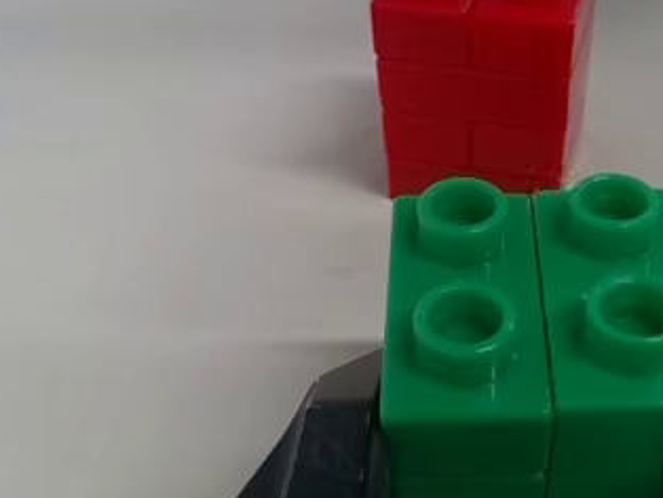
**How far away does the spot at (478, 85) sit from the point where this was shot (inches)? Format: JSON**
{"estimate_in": 5.2}

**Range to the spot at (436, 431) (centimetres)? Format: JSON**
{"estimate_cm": 7.2}

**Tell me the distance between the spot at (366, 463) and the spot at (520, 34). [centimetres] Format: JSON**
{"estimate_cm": 7.5}

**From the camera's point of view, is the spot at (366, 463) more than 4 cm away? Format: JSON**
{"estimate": true}

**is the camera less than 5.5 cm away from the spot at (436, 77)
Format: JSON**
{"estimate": false}

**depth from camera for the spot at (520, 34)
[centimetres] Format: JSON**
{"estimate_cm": 12.1}

